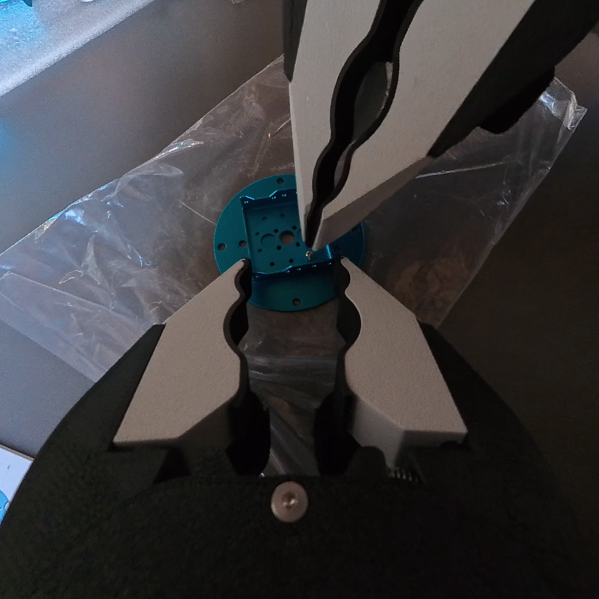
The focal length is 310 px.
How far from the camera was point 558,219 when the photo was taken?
0.164 meters

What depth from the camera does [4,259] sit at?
0.138m

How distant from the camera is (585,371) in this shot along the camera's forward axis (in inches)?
5.67

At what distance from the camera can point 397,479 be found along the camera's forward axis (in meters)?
0.054

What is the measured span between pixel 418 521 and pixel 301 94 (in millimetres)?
124

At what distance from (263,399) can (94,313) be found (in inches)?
3.46

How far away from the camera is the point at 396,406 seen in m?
0.070

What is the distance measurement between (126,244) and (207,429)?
0.124 meters

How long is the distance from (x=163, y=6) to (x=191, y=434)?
29.3 cm

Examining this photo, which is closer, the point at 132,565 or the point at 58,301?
the point at 132,565

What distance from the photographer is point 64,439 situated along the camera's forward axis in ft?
0.206

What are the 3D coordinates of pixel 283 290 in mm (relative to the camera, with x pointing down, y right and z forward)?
(-5, -8, 154)

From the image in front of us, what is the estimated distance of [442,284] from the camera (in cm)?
15.6

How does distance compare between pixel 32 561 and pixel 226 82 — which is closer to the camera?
pixel 32 561

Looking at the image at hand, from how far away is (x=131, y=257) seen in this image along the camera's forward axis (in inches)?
6.02

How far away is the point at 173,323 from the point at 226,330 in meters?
0.017

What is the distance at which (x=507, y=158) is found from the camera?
0.574ft

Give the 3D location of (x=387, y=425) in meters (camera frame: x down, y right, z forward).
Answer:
(0.027, 0.019, 0.066)

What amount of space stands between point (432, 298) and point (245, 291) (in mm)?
94

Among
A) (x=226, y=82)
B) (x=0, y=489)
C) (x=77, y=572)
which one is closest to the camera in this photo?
(x=77, y=572)

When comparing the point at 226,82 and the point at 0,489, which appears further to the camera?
the point at 226,82

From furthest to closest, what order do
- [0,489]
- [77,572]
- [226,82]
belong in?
[226,82], [0,489], [77,572]

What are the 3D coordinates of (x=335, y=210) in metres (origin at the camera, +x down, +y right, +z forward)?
(-0.035, 0.014, 0.119)
